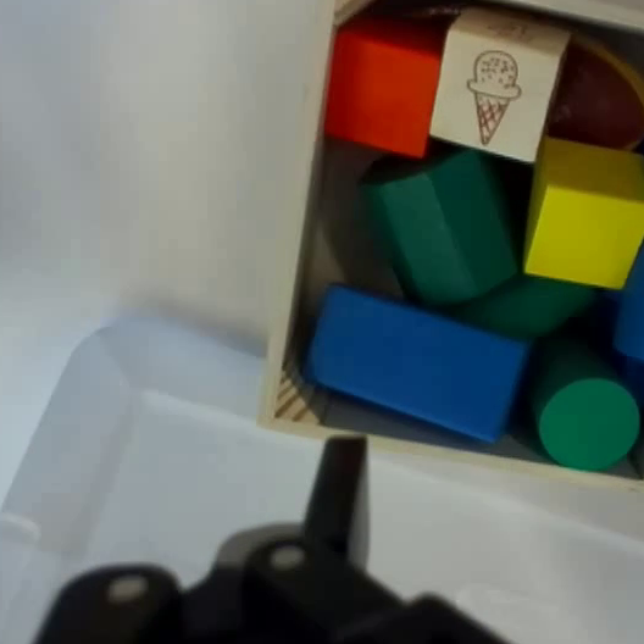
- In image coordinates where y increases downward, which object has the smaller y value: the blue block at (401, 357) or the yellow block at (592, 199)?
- The yellow block
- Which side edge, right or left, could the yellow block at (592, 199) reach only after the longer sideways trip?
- Left
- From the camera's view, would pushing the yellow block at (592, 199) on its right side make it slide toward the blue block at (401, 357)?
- Yes
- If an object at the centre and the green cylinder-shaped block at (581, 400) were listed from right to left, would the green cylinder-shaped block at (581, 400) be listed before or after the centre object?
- Before
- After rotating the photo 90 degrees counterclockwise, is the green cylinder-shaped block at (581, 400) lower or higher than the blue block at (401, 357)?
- Higher
